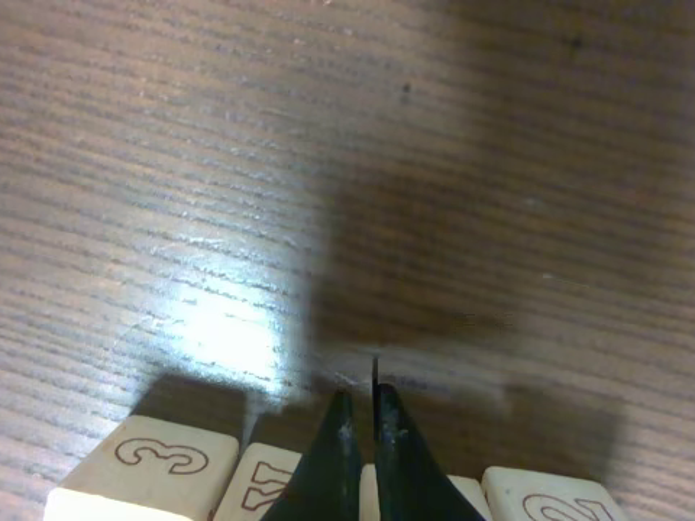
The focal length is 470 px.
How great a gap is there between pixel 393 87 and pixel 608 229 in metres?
0.059

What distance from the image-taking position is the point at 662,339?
0.362ft

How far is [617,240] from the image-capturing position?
0.107m

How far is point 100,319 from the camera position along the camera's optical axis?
116 millimetres

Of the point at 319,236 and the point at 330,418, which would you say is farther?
the point at 319,236

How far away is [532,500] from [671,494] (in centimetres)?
4.2

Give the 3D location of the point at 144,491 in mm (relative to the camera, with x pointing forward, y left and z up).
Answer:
(95, 41, -47)

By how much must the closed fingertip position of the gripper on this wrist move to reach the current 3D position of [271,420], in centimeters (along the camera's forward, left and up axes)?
(2.3, 2.0, -0.6)

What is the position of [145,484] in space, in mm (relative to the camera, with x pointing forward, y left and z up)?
(97, 42, -46)

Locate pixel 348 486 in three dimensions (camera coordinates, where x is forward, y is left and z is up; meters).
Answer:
(0.063, 0.000, -0.030)

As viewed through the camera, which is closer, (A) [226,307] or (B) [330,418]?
(B) [330,418]

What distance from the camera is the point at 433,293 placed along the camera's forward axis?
4.38 inches

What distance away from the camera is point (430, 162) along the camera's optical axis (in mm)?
107

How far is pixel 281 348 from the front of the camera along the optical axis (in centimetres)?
11.5

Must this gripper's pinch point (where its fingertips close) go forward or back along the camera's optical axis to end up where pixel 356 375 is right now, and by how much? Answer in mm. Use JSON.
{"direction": "forward", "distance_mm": 20}

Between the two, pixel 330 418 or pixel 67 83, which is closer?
pixel 330 418

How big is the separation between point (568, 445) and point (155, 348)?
0.345 ft

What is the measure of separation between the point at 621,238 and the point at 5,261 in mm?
147

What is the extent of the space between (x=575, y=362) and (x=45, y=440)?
0.135 m

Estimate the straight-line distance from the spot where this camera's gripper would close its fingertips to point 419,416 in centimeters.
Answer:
2.7

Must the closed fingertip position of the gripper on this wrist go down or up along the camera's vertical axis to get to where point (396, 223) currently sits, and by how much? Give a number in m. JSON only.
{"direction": "up", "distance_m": 0.043}

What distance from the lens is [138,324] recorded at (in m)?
0.116

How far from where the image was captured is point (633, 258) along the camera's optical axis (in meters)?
0.108

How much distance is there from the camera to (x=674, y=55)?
101mm

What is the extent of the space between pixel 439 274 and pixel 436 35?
5.3 cm
